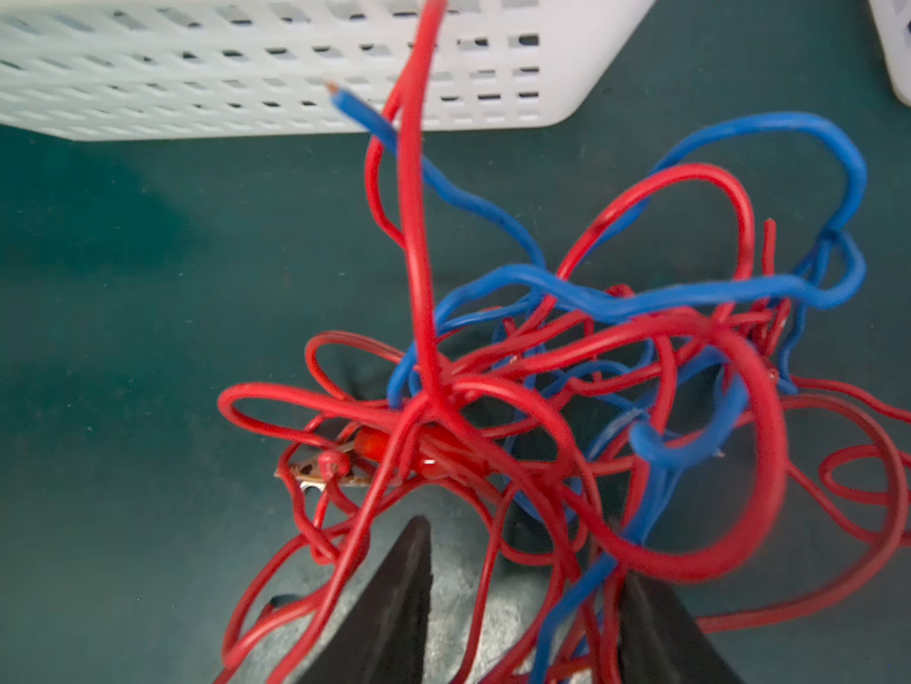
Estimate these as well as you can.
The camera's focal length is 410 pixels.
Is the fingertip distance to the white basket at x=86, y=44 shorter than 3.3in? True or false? False.
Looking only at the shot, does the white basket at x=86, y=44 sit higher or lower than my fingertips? Higher.
